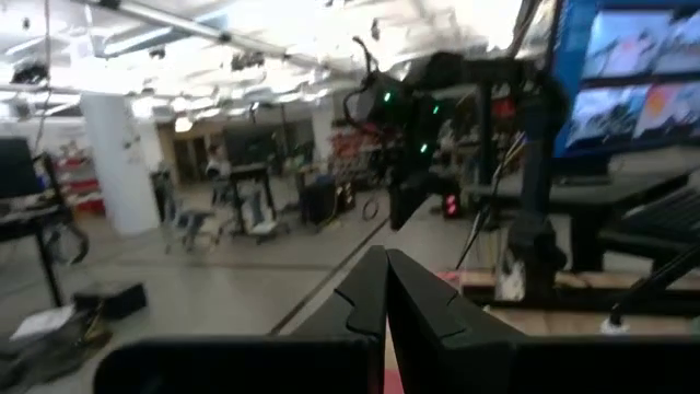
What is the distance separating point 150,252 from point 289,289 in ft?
9.075

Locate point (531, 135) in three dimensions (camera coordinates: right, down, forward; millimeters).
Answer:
(331, -122, 655)

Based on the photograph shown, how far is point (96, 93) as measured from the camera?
4.863 meters

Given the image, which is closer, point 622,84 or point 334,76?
point 622,84

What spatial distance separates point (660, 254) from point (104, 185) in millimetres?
6208

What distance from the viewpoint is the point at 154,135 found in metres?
5.551

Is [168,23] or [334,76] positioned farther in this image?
[334,76]

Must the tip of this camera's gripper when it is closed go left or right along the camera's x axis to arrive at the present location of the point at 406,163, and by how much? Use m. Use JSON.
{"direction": "right", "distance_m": 0.068}

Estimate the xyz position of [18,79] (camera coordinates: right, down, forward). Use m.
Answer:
(-4.228, -1.532, 4.431)

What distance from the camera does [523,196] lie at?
2.220 ft

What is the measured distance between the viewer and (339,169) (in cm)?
569.0

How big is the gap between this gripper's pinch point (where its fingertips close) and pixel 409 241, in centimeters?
377.0

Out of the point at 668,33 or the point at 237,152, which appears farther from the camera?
the point at 237,152

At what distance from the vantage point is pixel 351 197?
17.772ft

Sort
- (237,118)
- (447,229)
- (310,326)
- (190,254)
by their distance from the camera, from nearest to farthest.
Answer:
(310,326), (447,229), (190,254), (237,118)

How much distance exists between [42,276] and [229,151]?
8.144 ft

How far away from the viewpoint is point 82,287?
338.1cm

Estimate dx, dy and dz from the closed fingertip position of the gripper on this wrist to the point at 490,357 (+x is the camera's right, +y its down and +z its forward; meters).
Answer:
(0.006, 0.000, -0.067)

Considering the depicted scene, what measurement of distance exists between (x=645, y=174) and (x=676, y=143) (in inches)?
4.49

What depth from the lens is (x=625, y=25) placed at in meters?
0.838

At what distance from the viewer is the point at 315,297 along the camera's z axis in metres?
2.823

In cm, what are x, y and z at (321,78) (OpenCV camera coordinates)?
(-51.1, -195.1, 563.7)

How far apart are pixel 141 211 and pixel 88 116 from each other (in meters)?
1.511

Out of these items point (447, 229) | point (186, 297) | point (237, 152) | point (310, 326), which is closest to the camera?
point (310, 326)

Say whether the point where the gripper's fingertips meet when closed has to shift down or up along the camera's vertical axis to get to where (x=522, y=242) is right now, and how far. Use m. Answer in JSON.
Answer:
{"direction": "down", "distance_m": 0.059}

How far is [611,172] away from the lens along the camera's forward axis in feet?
3.561

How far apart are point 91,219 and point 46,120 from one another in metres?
1.943
